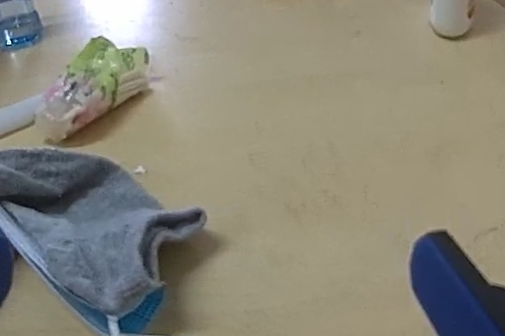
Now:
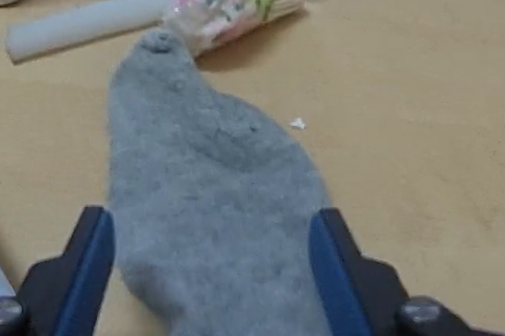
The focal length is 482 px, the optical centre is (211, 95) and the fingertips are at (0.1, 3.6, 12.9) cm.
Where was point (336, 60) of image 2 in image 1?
[174, 120]
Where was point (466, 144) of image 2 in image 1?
[283, 161]
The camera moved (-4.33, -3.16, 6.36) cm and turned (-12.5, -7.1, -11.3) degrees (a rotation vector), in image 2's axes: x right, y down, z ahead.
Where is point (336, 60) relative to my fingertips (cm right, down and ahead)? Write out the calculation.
Match in image 1: (174, 120)
Lens distortion: small
Corrected for the turn = (174, 120) rotated by (12.5, 7.1, 11.3) degrees = (240, 13)
Disparity in x = 240 - 336 = -96 px
Pixels from centre = 240 - 211 = 29 px
Depth = (focal length * move right - pixels from centre * move ahead) / disparity = (482 * (-4.33) - 29 * 6.36) / (-96) = (-2087.06 - 184.44) / (-96) = -2271.5 / (-96) = 23.7 cm
Right of the camera ≈ 6.3 cm
Down from the camera ≈ -1.7 cm
Offset = (right, down, depth) - fingertips = (6.3, -1.7, 23.7) - (0.1, 3.6, 12.9) = (6.2, -5.3, 10.8) cm
Between the fingers? no
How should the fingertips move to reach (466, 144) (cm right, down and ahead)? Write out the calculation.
Match in image 1: (283, 161)
Lens distortion: too large to triangulate
Estimated depth ≈ 18.4 cm
Right of the camera ≈ 10.9 cm
Down from the camera ≈ 2.1 cm
Offset = (right, down, depth) - fingertips = (10.9, 2.1, 18.4) - (0.1, 3.6, 12.9) = (10.8, -1.5, 5.5) cm
Between the fingers? no
